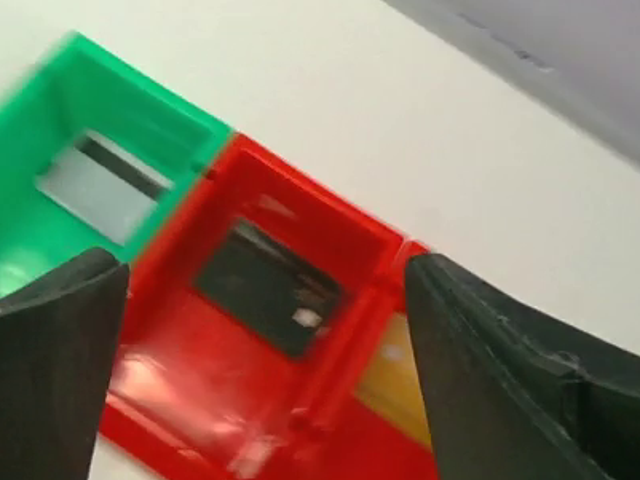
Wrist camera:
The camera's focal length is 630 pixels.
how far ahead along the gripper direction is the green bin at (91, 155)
About 0.208 m.
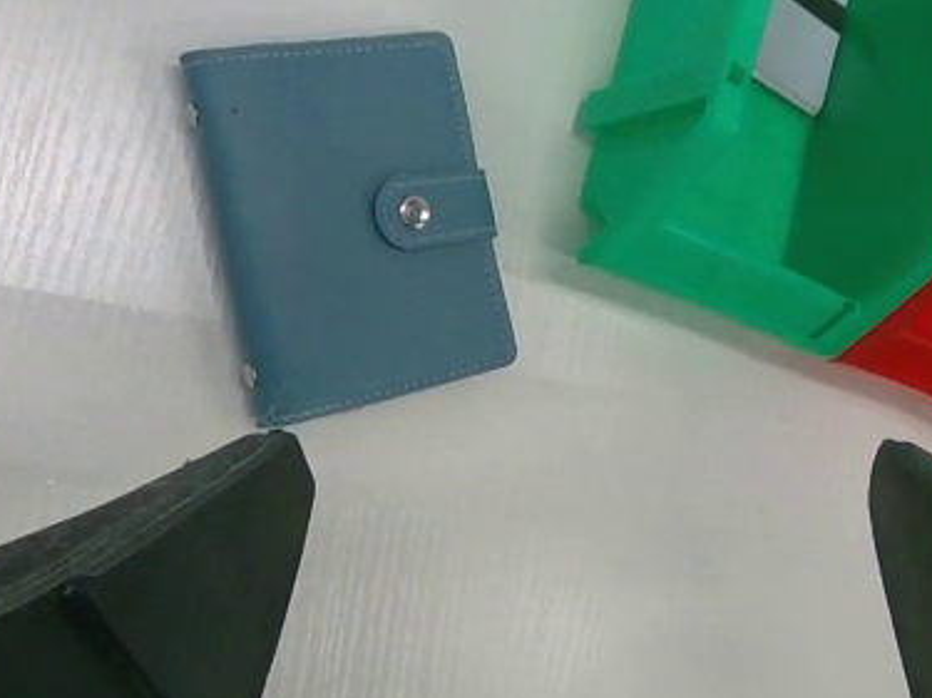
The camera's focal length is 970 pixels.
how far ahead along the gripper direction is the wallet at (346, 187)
About 0.124 m.
